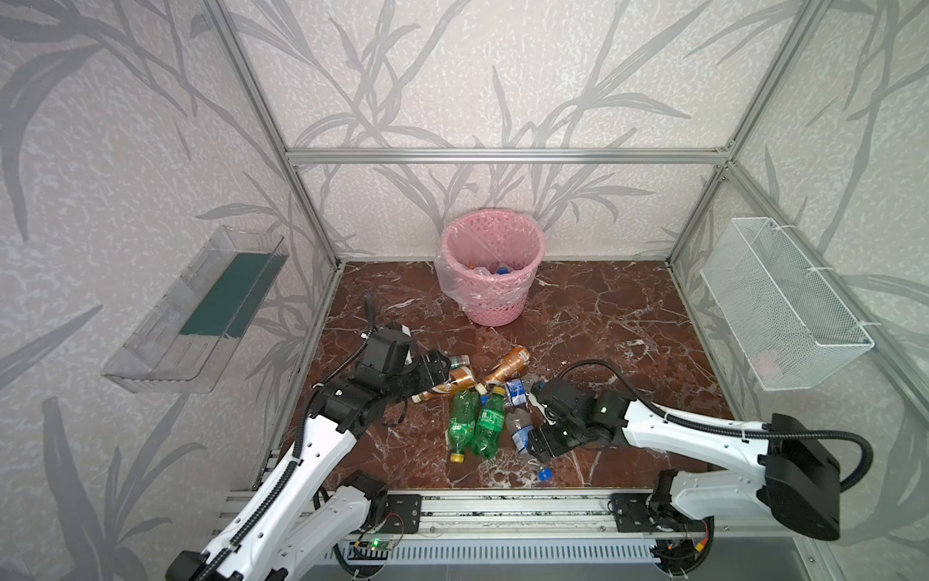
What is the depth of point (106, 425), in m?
0.537
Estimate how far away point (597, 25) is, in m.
0.768
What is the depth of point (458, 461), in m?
0.811
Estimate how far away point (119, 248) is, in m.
0.552
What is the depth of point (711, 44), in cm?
79.7
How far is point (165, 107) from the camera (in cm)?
63.7
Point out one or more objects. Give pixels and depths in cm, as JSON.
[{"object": "green Sprite bottle yellow cap", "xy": [491, 417], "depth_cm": 82.4}, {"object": "white wire mesh basket", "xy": [791, 337], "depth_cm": 78.1}, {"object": "Nescafe brown bottle", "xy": [513, 363], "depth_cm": 92.7}, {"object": "horizontal aluminium frame bar", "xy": [292, 156], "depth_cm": 96.3}]
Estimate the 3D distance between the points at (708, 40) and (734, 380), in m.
0.846
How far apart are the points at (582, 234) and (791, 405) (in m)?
0.713
